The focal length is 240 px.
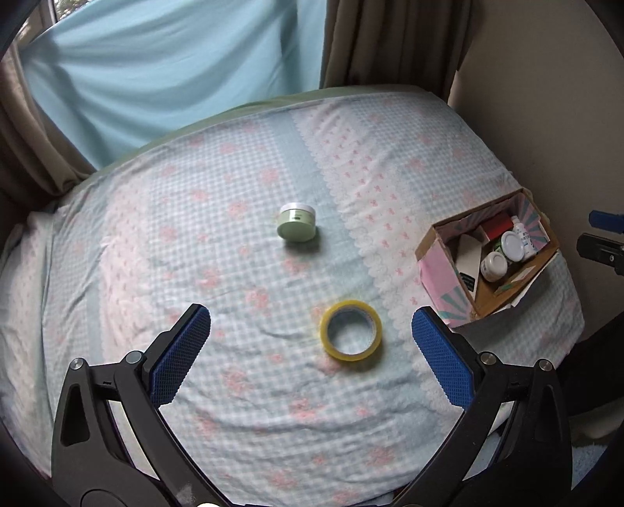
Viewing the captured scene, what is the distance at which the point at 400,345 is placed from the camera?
1.158 ft

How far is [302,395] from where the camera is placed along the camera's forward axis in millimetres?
318

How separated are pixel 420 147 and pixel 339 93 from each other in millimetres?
327

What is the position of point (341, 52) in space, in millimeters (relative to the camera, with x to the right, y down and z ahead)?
(103, -636, 636)

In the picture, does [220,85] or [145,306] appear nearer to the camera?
[145,306]

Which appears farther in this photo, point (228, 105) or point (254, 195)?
point (228, 105)

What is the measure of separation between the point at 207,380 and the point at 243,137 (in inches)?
22.53

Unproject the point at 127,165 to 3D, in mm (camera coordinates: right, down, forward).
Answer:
(-576, -230, 564)

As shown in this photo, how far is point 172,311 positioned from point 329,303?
0.292 m

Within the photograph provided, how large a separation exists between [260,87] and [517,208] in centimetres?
98.2

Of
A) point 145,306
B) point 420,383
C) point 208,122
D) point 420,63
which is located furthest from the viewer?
point 420,63

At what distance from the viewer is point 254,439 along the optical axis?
277 millimetres

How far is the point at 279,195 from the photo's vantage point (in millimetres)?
497

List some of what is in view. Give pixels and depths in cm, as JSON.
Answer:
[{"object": "bed", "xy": [195, 241], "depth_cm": 44.8}]

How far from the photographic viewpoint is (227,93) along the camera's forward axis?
0.798 meters

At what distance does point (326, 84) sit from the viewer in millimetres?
756

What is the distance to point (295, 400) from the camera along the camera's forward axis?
314 mm

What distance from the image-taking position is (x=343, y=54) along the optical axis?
2.119ft
